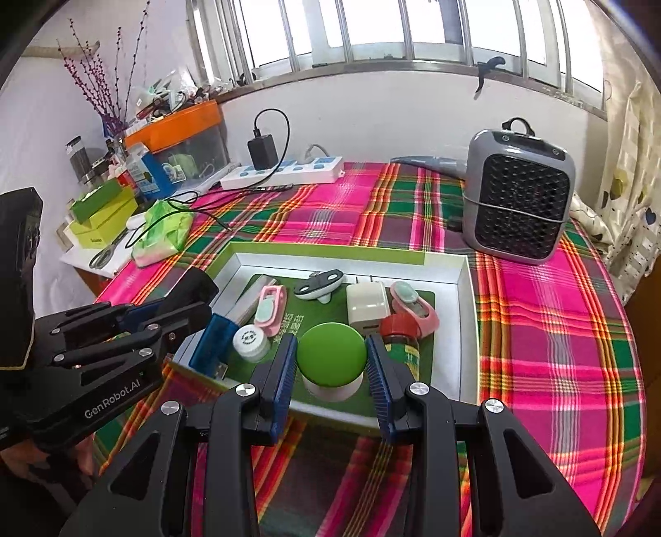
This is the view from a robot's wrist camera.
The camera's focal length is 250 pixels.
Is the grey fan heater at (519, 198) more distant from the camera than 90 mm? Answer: Yes.
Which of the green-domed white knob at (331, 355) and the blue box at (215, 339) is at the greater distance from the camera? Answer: The blue box.
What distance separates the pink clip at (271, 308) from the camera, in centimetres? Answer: About 20.3 cm.
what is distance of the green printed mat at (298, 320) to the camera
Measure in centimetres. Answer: About 21.7 cm.
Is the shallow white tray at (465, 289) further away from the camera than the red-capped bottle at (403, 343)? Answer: Yes.
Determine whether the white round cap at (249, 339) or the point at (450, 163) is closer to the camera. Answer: The white round cap at (249, 339).
